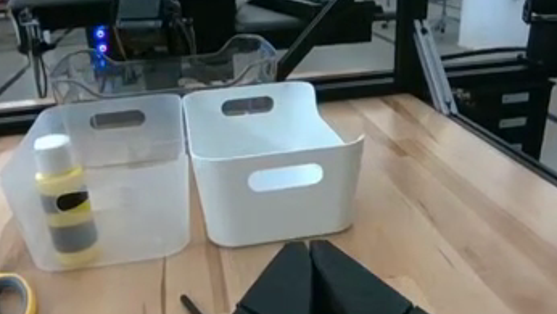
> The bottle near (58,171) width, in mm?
34 mm.
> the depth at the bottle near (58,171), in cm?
37.3 cm.
